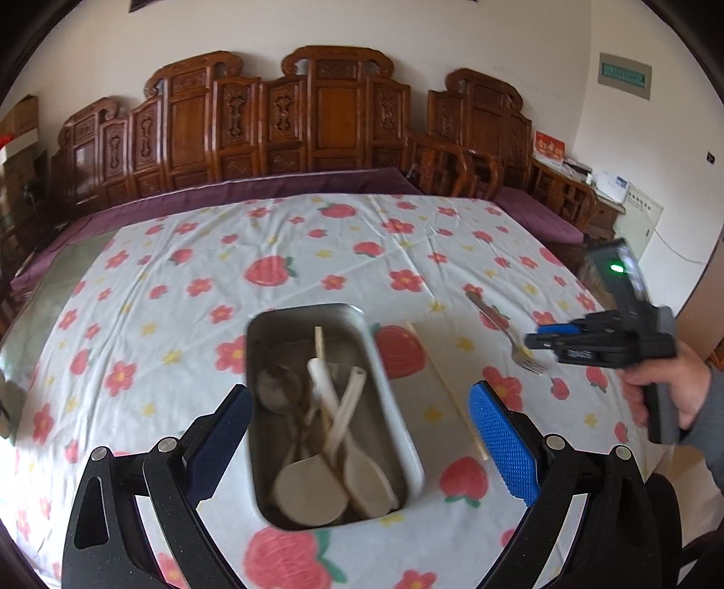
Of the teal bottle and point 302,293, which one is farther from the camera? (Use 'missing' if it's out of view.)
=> missing
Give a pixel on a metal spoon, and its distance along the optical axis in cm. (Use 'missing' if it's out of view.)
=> 280,385, 26.2cm
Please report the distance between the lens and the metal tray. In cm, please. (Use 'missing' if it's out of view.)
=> 20.0cm.
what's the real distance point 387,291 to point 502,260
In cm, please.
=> 27.2cm.
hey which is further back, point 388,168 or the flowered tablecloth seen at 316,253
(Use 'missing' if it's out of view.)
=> Point 388,168.
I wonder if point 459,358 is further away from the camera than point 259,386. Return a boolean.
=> True
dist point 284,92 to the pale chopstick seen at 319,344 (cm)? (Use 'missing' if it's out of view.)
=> 123.5cm.
